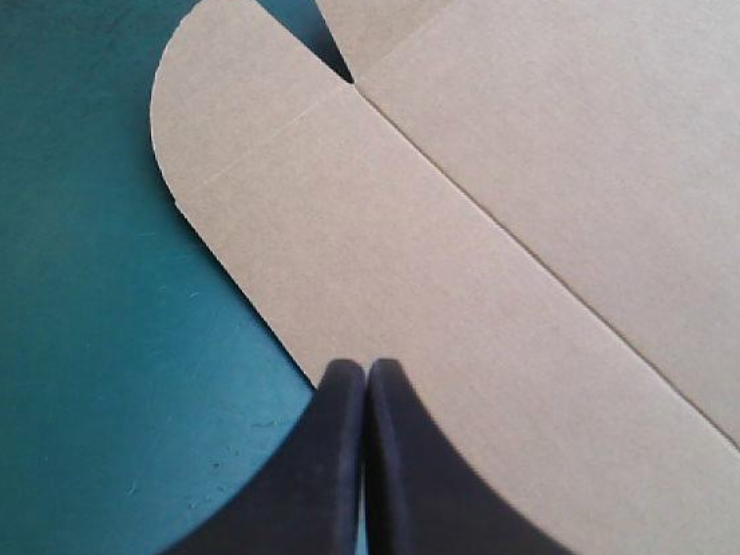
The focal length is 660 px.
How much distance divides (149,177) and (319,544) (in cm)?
26.6

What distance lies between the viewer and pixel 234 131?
1.056 feet

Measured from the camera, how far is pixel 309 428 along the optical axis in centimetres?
9.4

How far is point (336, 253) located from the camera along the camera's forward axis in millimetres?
289

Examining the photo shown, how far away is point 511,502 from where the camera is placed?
0.24m

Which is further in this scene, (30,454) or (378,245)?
(378,245)

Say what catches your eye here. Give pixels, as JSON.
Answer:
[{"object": "lid", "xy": [560, 183]}]

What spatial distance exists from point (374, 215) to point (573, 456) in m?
0.13

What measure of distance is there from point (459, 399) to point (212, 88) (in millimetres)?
201

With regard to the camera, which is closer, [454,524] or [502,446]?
[454,524]

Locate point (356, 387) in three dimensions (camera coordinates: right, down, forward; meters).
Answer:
(-0.002, 0.017, 0.107)

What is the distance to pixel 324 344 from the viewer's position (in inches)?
10.44

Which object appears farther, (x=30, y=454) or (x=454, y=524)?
(x=30, y=454)

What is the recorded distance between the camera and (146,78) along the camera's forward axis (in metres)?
0.34

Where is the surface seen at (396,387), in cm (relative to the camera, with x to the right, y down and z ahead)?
(0.4, 1.8, 10.8)

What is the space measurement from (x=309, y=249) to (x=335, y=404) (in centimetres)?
19.3

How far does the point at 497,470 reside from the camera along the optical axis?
0.24 metres

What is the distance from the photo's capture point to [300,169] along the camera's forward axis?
1.029 ft
